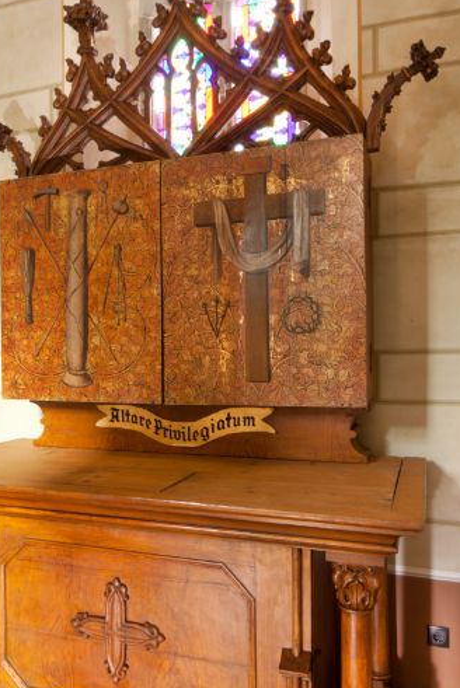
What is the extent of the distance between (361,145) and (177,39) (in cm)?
82

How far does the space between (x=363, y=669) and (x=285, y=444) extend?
68 centimetres

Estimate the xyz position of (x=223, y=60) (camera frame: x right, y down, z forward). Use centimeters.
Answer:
(-2, -98, 225)

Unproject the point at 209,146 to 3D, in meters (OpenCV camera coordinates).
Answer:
(-0.07, -0.70, 2.33)

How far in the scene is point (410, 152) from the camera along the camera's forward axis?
2504mm

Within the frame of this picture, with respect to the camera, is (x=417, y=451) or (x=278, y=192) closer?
(x=278, y=192)

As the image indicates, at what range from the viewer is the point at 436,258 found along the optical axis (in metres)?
2.51

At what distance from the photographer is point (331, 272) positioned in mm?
2132

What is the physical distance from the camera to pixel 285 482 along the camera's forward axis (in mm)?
2000

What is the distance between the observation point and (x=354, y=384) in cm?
214

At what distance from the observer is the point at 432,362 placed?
8.35ft

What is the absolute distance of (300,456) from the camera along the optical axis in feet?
7.52

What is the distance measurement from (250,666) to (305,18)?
192 centimetres

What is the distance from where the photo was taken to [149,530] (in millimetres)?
1957

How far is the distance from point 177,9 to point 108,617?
197 centimetres

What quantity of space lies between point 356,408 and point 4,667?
4.42 ft

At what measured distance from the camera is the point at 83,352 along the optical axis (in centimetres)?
242

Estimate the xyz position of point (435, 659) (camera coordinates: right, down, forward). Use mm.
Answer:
(710, 1084, 2605)

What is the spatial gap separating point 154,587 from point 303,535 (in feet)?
1.67
